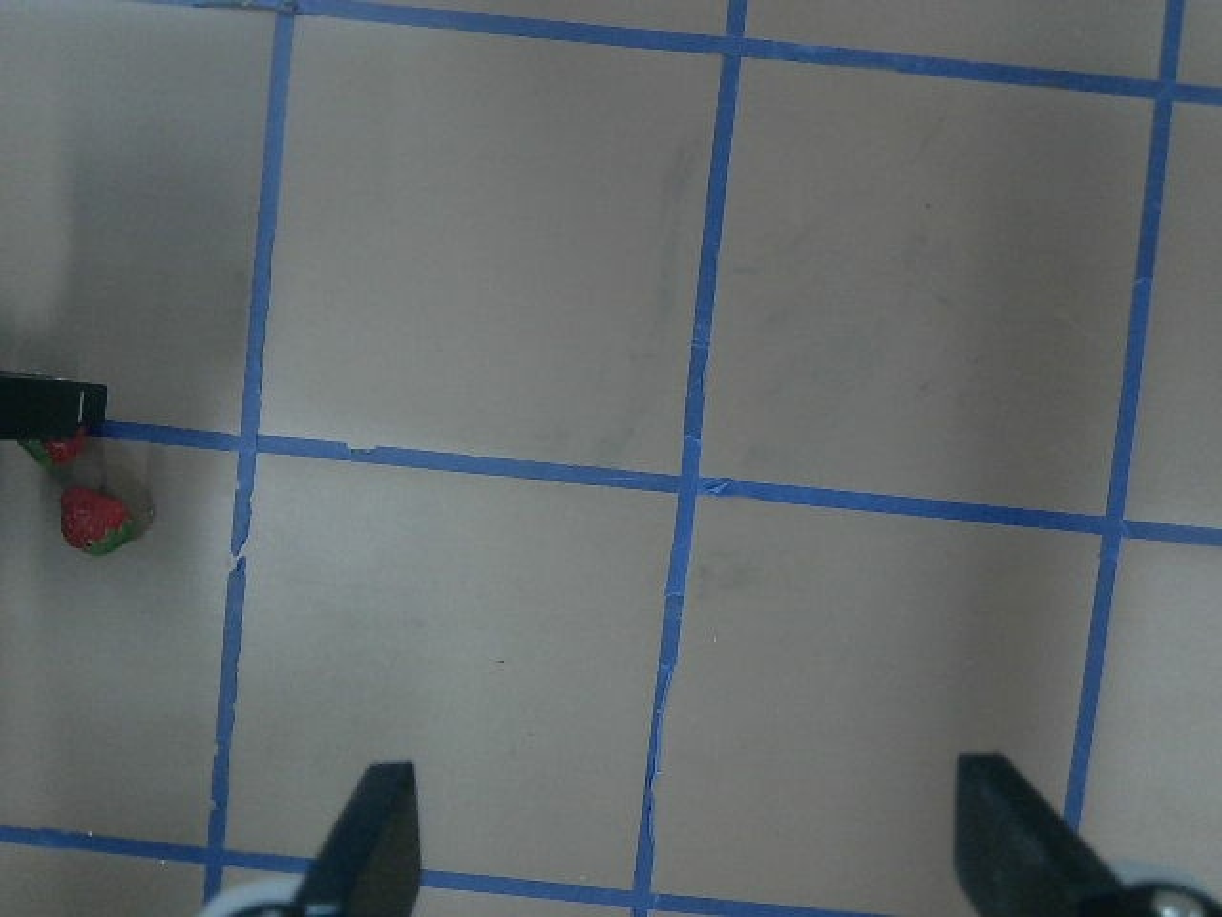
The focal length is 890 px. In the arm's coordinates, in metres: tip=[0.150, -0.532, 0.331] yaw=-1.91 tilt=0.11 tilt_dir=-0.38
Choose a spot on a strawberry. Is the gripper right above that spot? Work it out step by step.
Strawberry: pixel (96, 524)
Spot straight below the gripper: (641, 571)
Offset right in the image: about -0.285 m
Offset up in the image: about 0.034 m
Image right, in the arm's axes = (cos(yaw), sin(yaw)) = (cos(-1.91), sin(-1.91)) = (-0.333, -0.943)
Image up, in the arm's axes = (-sin(yaw), cos(yaw)) = (0.943, -0.333)
Move = offset right * image right + offset up * image up = -0.285 * (-0.333, -0.943) + 0.034 * (0.943, -0.333) = (0.127, 0.257) m
Target = tip + move = (0.150, -0.532) + (0.127, 0.257) = (0.277, -0.275) m
Length of the move = sqrt(0.127^2 + 0.257^2) = 0.287 m
Lined up (within 0.02 m)? 0.287 >= 0.02, so no
